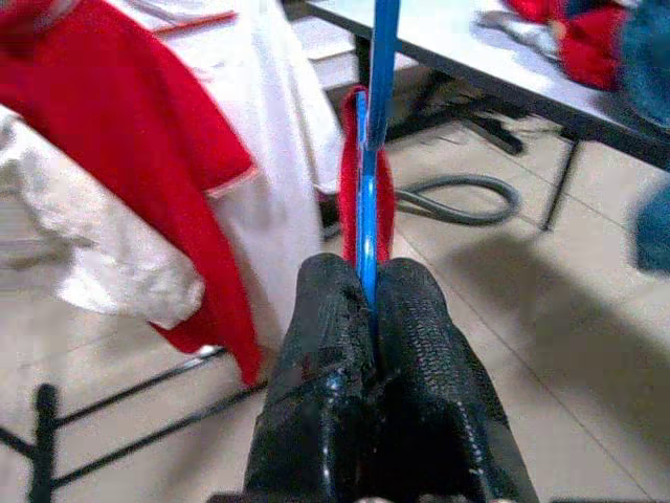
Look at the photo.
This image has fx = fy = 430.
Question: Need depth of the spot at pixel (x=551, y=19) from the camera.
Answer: 37.8 centimeters

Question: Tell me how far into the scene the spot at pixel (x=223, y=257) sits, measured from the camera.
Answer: 62.9 centimeters

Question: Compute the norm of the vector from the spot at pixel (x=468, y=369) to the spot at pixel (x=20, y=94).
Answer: 58.8 centimeters

